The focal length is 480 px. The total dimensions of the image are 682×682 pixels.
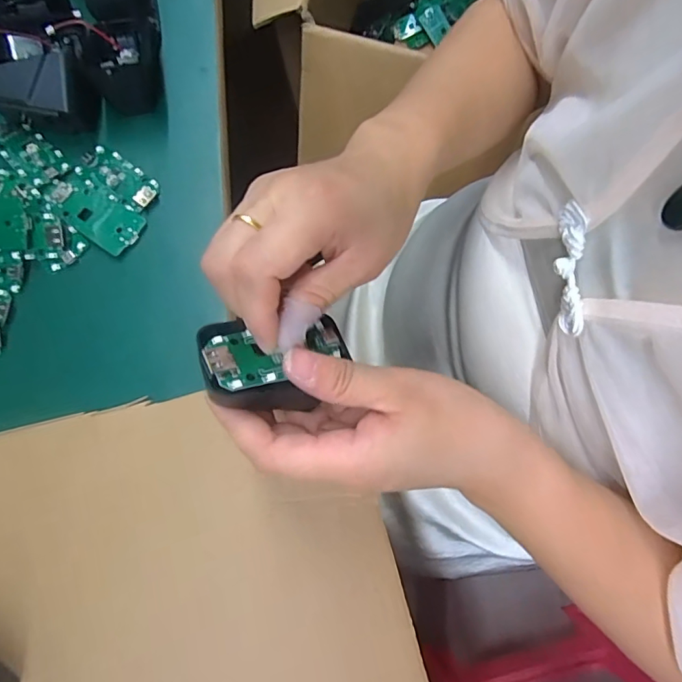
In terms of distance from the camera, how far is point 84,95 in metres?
0.342

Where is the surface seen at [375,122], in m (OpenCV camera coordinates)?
(0.018, -0.115, 0.254)

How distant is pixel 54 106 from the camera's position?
0.324 metres

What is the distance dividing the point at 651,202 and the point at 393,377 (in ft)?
0.425

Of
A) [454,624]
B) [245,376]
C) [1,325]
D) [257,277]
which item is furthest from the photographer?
[454,624]

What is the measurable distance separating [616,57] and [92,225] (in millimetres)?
313

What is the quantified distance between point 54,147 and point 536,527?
0.394 metres

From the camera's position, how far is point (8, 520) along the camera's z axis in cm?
27.4

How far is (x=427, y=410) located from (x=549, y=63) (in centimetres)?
22.9

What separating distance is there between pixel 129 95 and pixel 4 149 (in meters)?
0.095

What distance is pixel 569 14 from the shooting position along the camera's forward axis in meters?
0.259

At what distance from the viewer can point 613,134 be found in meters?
0.201

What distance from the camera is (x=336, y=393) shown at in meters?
0.210

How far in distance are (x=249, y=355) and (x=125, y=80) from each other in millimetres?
260

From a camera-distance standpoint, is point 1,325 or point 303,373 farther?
point 1,325

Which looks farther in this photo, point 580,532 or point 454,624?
point 454,624

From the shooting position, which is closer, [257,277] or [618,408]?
[257,277]

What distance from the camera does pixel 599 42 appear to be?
9.13 inches

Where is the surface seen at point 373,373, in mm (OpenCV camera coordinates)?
(14, 14, 211)

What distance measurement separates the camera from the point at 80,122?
1.142 ft

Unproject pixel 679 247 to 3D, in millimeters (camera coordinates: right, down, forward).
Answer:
(135, -37, 195)

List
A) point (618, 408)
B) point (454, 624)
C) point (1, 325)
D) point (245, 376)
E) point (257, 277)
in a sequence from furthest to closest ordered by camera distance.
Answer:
point (454, 624)
point (1, 325)
point (618, 408)
point (245, 376)
point (257, 277)

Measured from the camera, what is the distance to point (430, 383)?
0.685 feet
